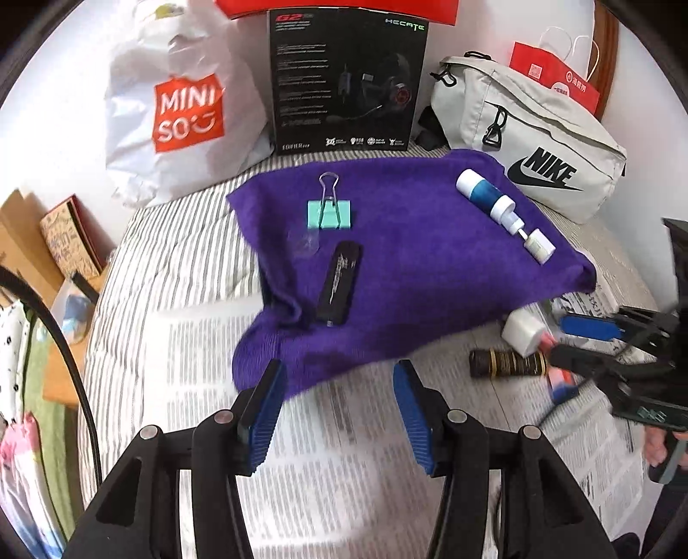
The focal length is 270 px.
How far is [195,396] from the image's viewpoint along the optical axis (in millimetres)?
162

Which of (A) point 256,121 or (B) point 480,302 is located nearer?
(B) point 480,302

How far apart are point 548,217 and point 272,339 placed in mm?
433

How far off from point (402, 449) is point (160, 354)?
7.75 inches

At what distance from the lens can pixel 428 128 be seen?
1.293ft

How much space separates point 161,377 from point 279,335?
113 millimetres

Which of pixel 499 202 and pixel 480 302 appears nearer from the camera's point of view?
pixel 480 302

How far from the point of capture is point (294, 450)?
0.147m

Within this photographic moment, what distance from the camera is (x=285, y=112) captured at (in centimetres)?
29.0

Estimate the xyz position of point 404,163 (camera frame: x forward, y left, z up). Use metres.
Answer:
(0.285, -0.078, 0.165)

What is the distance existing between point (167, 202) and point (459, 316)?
1.235 ft

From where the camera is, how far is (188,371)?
0.172m

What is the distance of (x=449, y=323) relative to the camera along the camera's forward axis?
7.83 inches

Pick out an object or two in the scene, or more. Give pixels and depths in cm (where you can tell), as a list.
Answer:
- purple towel (409, 257): 23.4 cm
- clear small cup (306, 242)
- Miniso bag (185, 112): 19.0 cm
- white Nike bag (537, 142): 25.3 cm
- black flat case (339, 288): 20.1 cm
- black headset box (344, 81): 26.5 cm

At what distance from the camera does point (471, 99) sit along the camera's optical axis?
10.30 inches

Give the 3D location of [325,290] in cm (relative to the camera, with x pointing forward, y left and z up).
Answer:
(20.0, 1.1, 0.6)

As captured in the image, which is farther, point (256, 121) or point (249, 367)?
point (256, 121)

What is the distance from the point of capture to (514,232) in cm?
25.3
